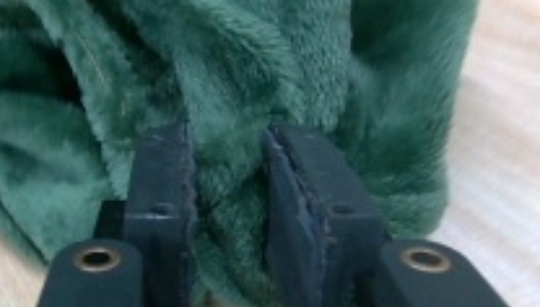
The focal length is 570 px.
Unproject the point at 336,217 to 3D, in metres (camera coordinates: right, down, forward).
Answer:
(0.008, 0.008, 0.073)

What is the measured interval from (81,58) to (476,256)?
0.107 meters

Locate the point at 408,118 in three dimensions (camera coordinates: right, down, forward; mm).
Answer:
(29, -8, 126)

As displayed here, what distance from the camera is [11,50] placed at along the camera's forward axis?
13.4 cm

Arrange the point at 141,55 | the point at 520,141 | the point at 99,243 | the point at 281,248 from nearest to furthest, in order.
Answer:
1. the point at 99,243
2. the point at 281,248
3. the point at 141,55
4. the point at 520,141

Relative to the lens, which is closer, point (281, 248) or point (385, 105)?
point (281, 248)

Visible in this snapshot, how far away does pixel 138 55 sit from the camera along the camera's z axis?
0.118m

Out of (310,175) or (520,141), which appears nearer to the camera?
(310,175)

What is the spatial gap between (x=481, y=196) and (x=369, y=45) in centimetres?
5.2

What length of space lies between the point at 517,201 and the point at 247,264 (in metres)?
0.087

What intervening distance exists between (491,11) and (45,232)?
0.146m

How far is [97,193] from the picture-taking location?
0.120 m

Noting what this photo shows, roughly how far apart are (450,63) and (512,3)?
0.225ft

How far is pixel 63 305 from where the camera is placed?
0.059 meters

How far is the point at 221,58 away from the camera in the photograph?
0.104 m

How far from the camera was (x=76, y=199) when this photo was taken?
0.122 m

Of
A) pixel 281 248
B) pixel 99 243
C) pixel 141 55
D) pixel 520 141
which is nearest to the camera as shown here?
pixel 99 243

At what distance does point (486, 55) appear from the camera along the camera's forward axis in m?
0.176

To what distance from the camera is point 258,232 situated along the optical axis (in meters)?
0.100

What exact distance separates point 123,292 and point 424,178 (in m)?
0.071

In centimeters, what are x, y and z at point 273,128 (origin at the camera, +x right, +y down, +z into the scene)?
(0.0, -0.4, 9.6)

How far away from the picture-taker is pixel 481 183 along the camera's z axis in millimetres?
159

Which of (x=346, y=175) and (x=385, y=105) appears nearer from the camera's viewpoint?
(x=346, y=175)
